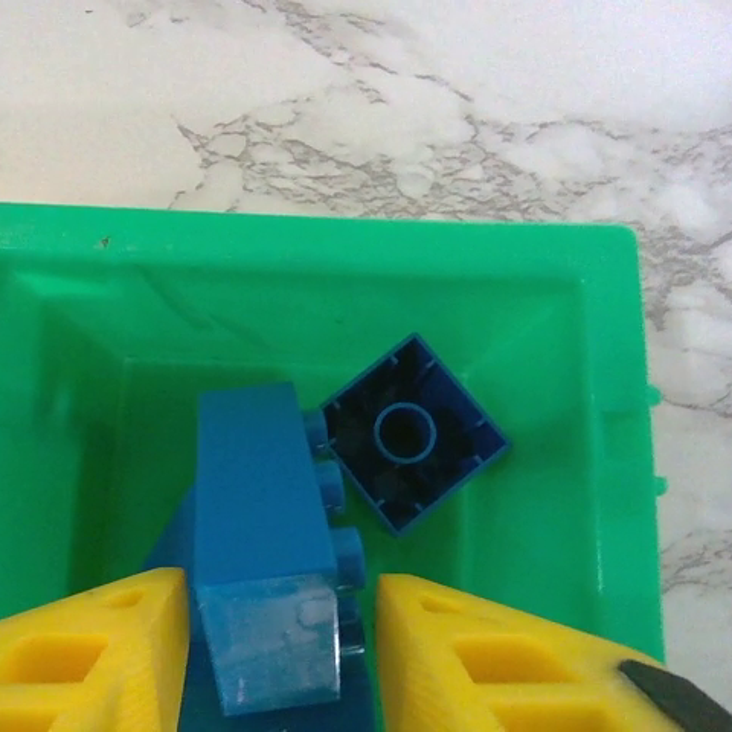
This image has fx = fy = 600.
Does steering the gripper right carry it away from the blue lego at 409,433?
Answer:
No
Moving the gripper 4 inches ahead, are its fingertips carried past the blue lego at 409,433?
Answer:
Yes
